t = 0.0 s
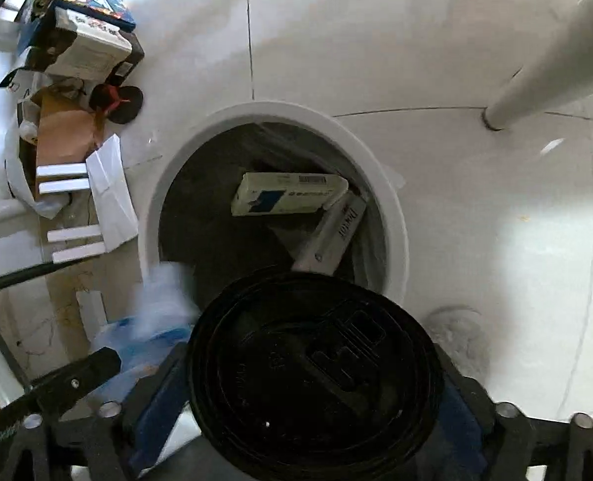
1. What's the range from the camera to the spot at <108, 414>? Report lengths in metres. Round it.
0.06 m
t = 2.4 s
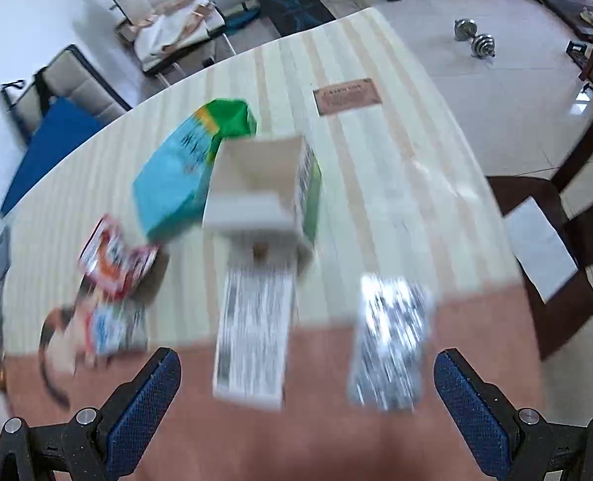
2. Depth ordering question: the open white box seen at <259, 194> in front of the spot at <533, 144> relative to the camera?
yes
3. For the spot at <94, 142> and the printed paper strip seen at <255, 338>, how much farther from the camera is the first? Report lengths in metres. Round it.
0.21 m
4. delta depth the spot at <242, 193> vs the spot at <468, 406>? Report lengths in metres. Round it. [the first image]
0.27 m
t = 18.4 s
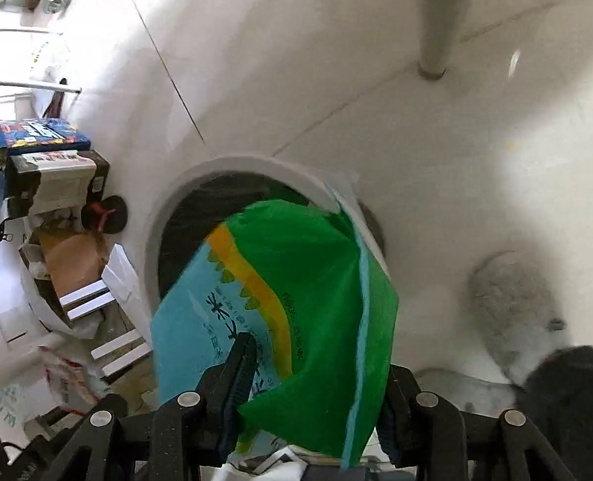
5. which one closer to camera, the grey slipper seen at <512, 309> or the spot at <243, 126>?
the grey slipper seen at <512, 309>
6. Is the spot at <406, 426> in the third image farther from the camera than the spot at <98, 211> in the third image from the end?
no
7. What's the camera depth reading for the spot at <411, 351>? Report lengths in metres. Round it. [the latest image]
0.45 m
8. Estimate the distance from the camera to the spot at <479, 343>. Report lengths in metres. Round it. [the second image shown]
0.20 m
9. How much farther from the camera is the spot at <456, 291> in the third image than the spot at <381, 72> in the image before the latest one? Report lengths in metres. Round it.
0.09 m
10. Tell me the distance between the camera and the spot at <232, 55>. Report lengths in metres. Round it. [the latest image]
0.46 m
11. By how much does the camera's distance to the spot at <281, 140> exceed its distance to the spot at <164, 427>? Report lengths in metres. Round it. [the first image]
0.19 m
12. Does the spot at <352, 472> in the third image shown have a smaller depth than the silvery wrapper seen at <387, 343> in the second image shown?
no
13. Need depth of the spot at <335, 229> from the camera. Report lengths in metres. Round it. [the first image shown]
0.35 m
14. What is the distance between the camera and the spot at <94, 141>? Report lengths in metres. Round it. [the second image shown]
0.47 m
